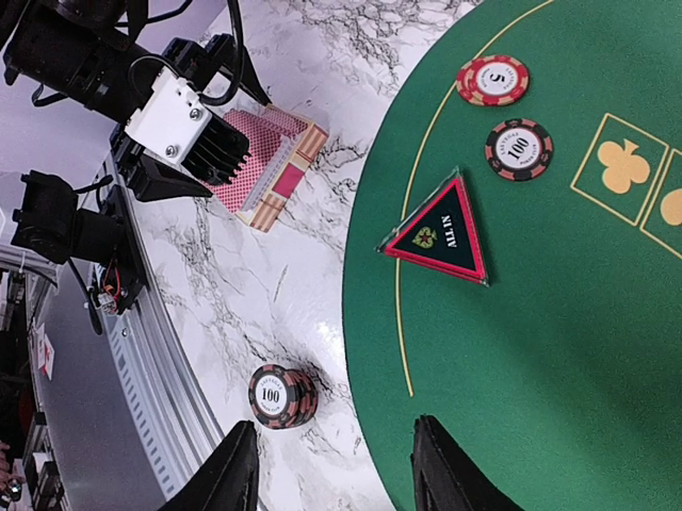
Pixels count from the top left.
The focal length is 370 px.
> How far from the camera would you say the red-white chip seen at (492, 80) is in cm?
19.8
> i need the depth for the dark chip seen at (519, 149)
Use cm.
18.5
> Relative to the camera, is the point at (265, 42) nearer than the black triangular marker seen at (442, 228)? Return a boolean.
False
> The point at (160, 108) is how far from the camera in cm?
19.5
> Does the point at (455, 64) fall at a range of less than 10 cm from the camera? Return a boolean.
False
